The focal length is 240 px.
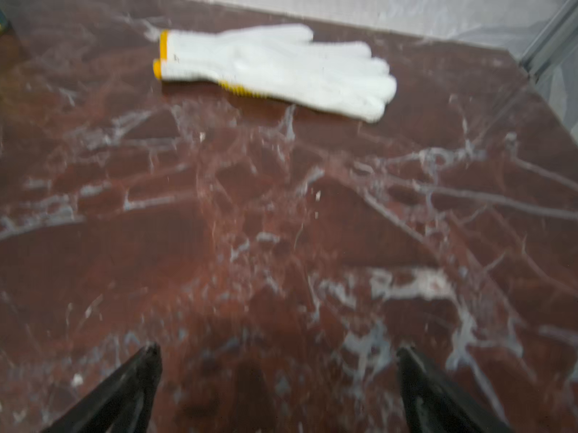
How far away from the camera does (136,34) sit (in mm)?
260

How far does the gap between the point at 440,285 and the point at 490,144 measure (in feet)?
0.525

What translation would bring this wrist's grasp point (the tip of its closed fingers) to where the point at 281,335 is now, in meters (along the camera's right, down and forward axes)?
(0.000, 0.007, 0.032)

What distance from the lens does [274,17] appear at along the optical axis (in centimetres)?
32.1

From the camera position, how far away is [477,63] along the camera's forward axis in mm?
321

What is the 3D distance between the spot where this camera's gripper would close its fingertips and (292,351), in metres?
0.032

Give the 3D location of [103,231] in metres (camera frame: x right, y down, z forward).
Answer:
(-0.112, 0.009, 0.142)

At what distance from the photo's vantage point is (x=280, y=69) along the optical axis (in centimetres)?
23.5

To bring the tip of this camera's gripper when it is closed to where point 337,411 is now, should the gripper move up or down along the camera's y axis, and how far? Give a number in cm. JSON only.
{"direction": "down", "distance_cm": 3.4}

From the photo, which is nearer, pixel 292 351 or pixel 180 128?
pixel 292 351

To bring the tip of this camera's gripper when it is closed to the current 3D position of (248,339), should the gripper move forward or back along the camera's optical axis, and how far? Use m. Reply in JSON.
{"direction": "forward", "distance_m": 0.028}

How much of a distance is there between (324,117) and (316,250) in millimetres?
127

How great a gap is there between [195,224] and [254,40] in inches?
8.63

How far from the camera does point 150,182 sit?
6.46 inches

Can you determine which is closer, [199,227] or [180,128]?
[199,227]

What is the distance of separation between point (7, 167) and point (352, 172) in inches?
9.58

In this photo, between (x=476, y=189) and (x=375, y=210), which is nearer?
(x=375, y=210)

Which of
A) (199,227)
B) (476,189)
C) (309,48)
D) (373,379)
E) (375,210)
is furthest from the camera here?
(309,48)

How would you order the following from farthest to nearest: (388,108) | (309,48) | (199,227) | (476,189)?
1. (309,48)
2. (388,108)
3. (476,189)
4. (199,227)

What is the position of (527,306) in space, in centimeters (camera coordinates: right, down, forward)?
(14.4, 5.1, 15.4)

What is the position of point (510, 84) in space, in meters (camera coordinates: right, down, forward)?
(0.260, -0.144, 0.299)

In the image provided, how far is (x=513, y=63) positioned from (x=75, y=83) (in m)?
0.507

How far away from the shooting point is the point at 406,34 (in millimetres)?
344

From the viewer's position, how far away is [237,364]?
11.7 centimetres

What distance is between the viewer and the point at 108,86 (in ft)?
0.688

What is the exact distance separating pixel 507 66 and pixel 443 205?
27.4 centimetres

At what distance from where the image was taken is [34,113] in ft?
0.599
